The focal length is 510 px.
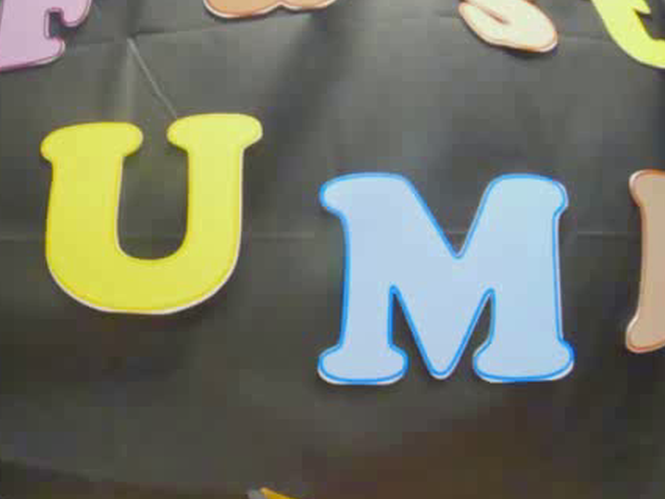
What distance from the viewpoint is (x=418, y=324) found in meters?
0.68

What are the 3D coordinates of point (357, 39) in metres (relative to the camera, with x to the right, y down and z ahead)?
(0.073, -0.391, 0.783)

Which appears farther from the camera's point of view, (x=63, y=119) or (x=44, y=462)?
(x=63, y=119)

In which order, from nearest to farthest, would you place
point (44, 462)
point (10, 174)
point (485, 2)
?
point (44, 462) < point (10, 174) < point (485, 2)

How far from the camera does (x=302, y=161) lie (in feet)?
2.39

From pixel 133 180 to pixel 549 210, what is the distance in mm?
636

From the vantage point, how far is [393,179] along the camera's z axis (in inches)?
28.24

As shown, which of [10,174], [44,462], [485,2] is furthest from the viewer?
[485,2]

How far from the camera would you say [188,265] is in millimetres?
682

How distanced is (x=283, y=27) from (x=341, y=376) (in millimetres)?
632

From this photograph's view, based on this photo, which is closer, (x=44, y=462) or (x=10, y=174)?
(x=44, y=462)

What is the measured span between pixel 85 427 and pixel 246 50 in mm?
727

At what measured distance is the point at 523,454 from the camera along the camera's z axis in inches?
25.83

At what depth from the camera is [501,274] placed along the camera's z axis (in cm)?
68.8

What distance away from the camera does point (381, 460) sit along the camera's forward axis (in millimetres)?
651

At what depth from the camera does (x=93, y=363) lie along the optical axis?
0.63 metres

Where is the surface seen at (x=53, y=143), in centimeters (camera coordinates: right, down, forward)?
(-44.1, -21.0, 71.1)

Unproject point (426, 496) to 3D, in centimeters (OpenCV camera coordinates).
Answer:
(17.2, 38.9, 64.9)

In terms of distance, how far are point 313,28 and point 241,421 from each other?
0.71 m

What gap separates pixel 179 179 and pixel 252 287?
0.714ft

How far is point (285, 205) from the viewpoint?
0.71m

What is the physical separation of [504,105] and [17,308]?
0.85 meters
